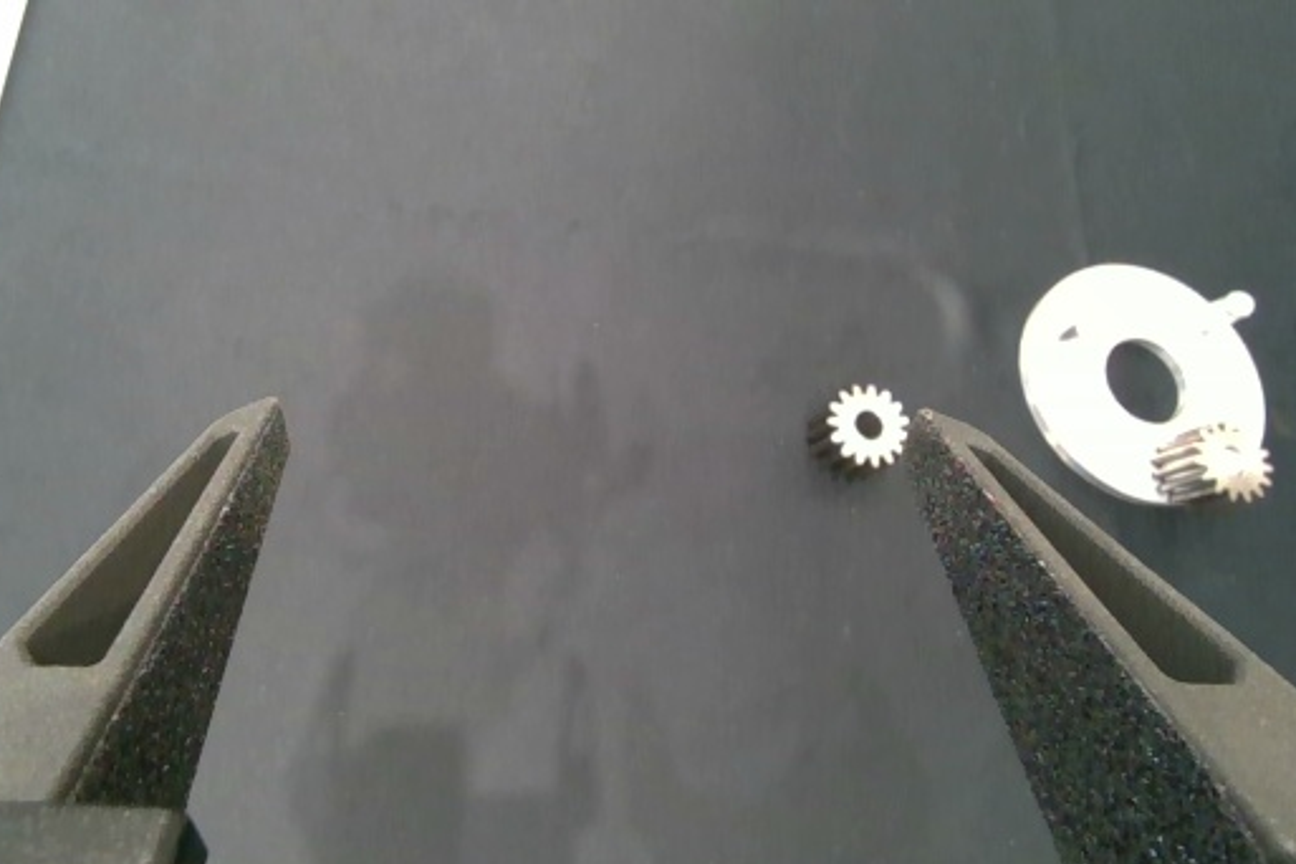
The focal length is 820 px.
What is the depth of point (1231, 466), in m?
0.41
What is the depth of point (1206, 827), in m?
0.07
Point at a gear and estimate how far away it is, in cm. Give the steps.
Position in the image: (862, 428)
Opposite edges: (829, 464), (893, 400)
Size in the image = sqrt((893 - 829)^2 + (464 - 400)^2) = 91 px
Physical size: about 4.6 cm
Distance from the camera = focal length * physical size / size in the image = 820 * 4.6 / 91 = 41.5 cm
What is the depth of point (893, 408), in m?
0.41
